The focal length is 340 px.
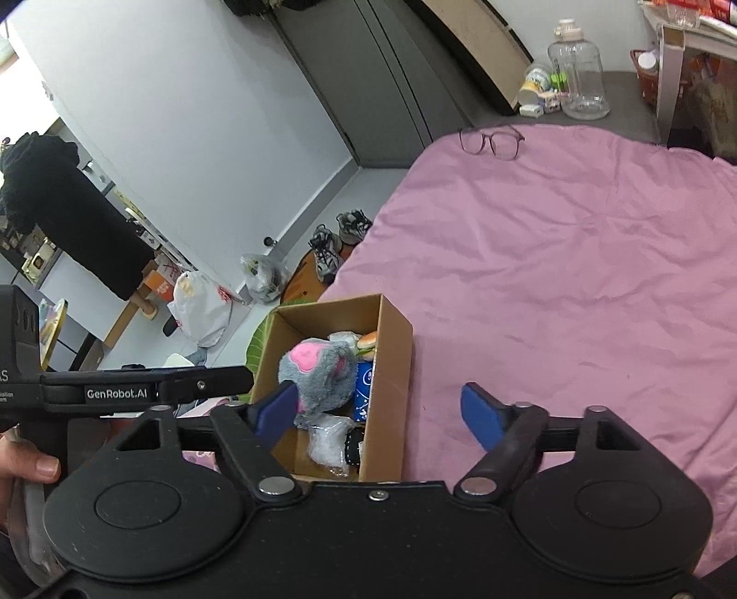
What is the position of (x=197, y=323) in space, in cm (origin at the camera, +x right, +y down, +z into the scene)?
(-75.8, 8.3, 130.0)

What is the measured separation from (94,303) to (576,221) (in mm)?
2570

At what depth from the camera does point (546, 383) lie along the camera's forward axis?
0.313 metres

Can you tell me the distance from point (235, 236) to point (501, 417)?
4.739ft

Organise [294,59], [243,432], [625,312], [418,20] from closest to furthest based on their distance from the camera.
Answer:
[243,432] < [625,312] < [418,20] < [294,59]

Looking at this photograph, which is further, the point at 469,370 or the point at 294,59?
the point at 294,59

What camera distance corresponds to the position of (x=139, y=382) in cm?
13.5

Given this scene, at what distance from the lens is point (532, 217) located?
444 mm

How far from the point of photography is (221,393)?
0.182 m

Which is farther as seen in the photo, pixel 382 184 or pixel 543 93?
pixel 382 184

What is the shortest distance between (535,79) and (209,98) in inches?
45.35

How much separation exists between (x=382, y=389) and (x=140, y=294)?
2.035 m

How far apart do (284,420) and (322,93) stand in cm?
165.7

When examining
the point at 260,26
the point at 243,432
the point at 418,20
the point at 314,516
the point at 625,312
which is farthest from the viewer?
the point at 260,26

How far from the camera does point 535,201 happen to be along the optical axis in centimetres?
45.4

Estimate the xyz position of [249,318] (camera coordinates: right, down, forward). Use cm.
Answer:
(-53.6, 6.3, 136.3)

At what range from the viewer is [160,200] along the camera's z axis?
106.3cm

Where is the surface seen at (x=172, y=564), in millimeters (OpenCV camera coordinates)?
(-29, 37, 31)

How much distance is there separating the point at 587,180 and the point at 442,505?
0.537 meters

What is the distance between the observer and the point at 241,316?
1.393m

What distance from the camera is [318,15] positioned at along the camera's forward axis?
3.242ft

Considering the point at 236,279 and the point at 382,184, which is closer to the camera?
the point at 236,279

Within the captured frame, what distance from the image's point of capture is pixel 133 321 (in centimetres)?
189.9
